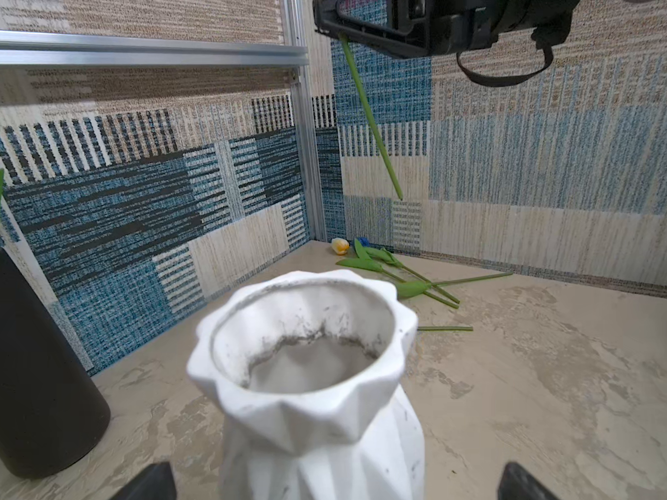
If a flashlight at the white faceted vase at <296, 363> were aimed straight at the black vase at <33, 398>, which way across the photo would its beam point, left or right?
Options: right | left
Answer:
left
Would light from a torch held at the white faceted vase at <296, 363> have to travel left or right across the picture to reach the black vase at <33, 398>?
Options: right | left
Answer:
left
